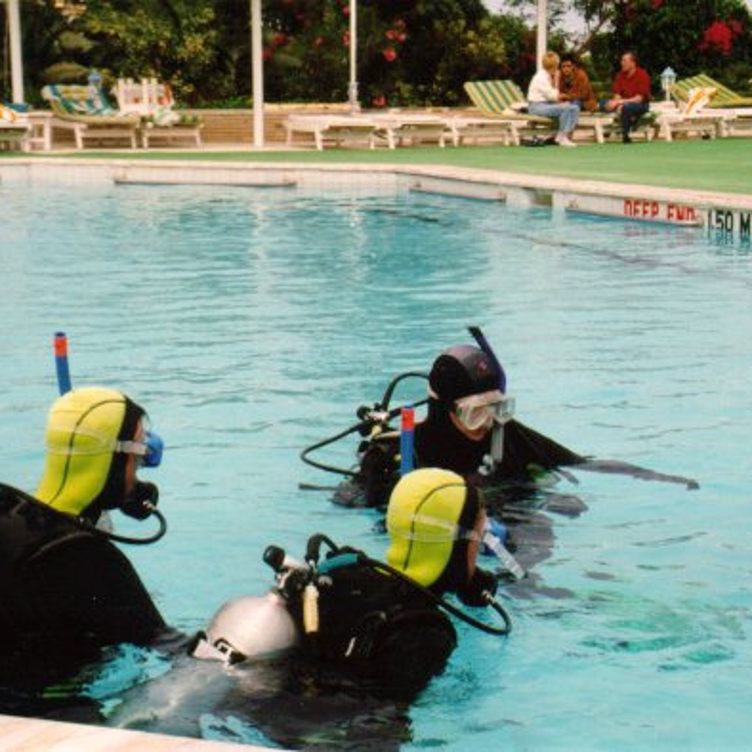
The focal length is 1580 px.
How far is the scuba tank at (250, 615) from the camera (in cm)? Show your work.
Edge pixels: (303, 563), (223, 663)
True size ≈ 30.8 cm
Size in pixels = √((303 - 223)² + (663 - 563)²) = 128 px
Distance from the camera = focal length × true size / size in pixels = 1580 × 30.8 / 128 = 380.2 cm
